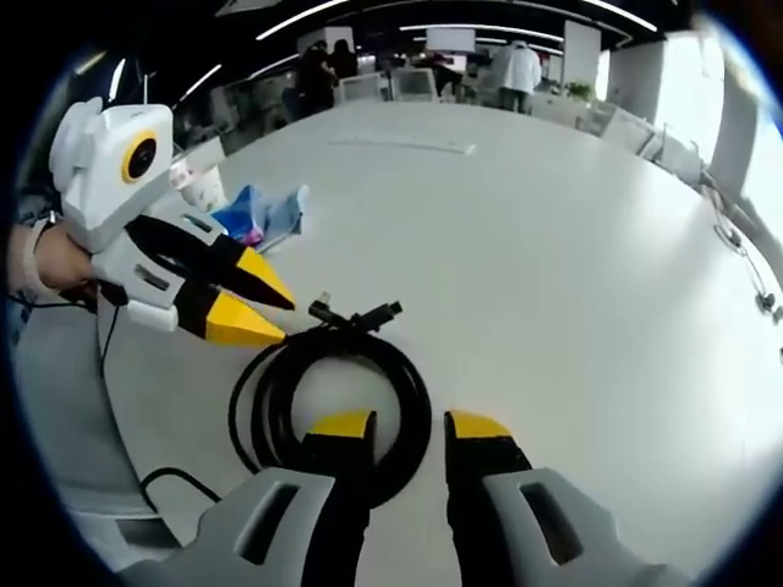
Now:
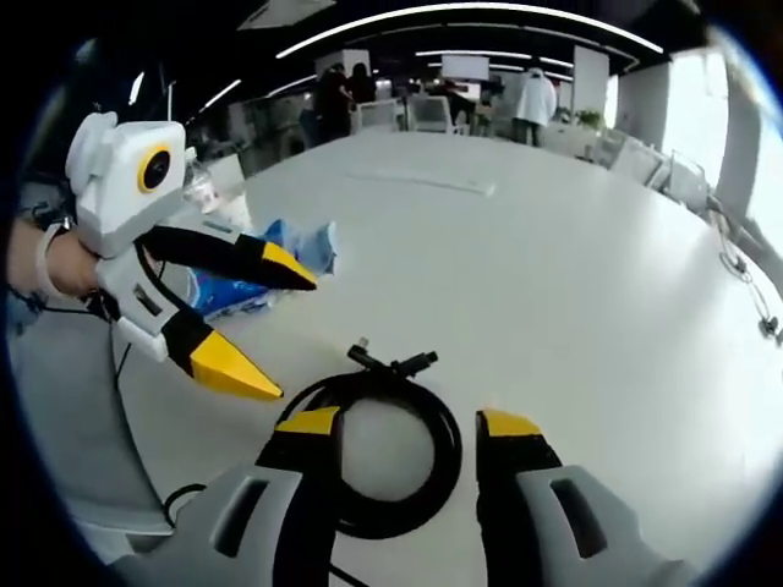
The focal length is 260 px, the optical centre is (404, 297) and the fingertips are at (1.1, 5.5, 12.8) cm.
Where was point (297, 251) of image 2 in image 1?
[268, 217]
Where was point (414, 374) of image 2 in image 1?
[377, 329]
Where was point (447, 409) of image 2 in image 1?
[411, 363]
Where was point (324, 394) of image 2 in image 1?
[282, 352]
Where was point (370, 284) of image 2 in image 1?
[337, 241]
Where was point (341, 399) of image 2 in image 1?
[300, 360]
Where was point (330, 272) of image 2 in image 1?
[298, 232]
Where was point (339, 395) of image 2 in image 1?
[297, 356]
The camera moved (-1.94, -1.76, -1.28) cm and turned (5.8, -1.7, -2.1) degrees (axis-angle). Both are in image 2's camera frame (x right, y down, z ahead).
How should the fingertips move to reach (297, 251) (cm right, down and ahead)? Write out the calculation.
In image 1: (268, 217)
Lens distortion: too large to triangulate
Depth by eye ~ 28.2 cm
Right of the camera ~ -12.4 cm
Down from the camera ~ -5.4 cm
From the fingertips = (right, down, depth) - fingertips = (-12.4, -5.4, 28.2) - (1.1, 5.5, 12.8) = (-13.5, -10.9, 15.4) cm
Between the fingers? no
